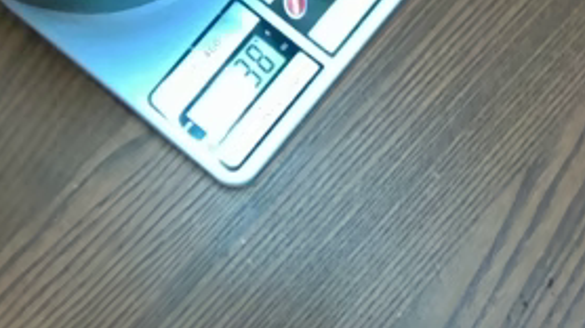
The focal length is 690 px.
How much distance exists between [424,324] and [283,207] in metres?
0.09

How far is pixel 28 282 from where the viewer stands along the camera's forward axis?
1.057 ft

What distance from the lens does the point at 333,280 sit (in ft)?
1.07

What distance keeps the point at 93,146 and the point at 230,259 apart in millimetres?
89

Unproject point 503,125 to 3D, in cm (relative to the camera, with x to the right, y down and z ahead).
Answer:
(10.2, -1.9, 34.3)

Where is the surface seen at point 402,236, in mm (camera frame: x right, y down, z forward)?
(51, 34, 331)

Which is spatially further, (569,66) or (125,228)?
(569,66)

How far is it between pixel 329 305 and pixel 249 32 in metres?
0.14

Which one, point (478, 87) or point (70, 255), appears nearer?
point (70, 255)

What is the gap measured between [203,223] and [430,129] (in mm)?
120

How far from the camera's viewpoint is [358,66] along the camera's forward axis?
0.35m

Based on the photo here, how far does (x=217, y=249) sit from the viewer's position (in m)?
0.33

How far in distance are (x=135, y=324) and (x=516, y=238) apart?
18.4 centimetres

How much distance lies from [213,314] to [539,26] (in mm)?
215

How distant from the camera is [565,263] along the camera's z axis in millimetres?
330

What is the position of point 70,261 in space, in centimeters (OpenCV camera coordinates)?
(-10.8, 4.8, 32.5)

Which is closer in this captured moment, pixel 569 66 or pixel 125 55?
pixel 125 55

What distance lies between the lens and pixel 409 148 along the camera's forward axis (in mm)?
340

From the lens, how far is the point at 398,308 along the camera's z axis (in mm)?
325

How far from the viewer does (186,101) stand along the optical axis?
321mm

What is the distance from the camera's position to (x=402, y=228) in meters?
0.33
